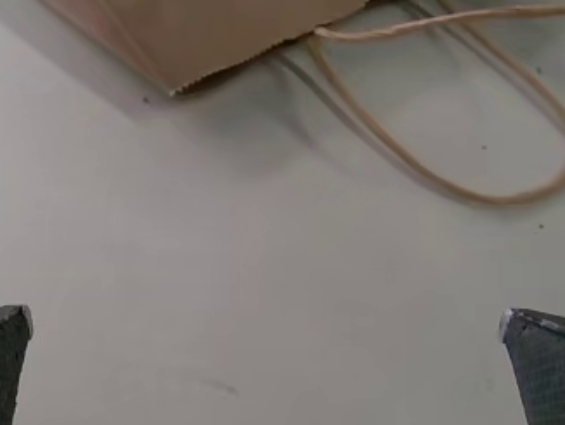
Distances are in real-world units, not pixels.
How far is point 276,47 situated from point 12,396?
0.628ft

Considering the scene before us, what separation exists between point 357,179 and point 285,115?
0.110ft

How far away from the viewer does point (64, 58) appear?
0.23m

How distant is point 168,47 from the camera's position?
223mm

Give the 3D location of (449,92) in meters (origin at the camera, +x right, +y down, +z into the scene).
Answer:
(0.059, -0.042, 0.261)

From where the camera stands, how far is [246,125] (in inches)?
8.97

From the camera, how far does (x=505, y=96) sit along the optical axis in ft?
0.88

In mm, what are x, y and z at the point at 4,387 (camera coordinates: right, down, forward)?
(-36, 22, 83)

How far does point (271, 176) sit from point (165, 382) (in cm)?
8.1

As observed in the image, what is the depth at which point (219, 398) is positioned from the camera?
159mm

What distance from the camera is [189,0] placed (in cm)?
23.5

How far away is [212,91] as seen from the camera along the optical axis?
0.774 feet

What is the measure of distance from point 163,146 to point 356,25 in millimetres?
101

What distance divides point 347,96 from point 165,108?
0.208ft

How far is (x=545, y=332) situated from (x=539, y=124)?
183 millimetres

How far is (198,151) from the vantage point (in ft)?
0.71

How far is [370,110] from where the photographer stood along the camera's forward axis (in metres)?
0.24

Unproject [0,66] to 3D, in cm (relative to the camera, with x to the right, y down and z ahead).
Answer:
(-9.3, -4.9, 22.4)
